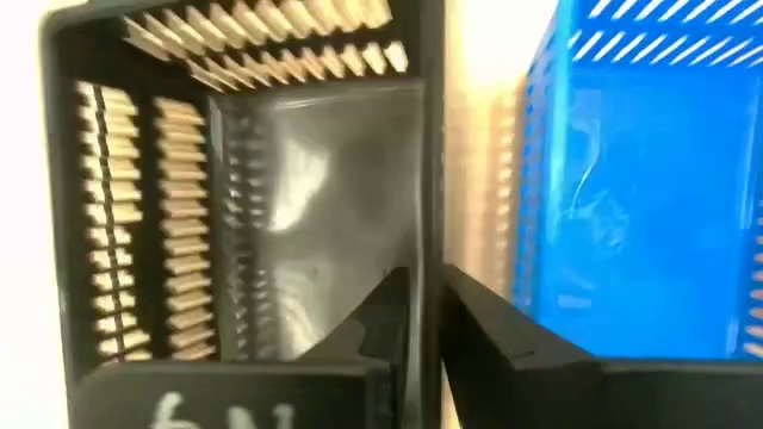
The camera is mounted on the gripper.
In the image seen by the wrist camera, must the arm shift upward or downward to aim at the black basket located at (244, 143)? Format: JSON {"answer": "up"}
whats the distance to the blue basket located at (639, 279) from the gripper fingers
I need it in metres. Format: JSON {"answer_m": 0.105}
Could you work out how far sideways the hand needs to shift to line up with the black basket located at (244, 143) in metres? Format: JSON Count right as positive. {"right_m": -0.070}
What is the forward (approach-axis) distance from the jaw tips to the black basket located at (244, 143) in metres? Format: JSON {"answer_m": 0.066}
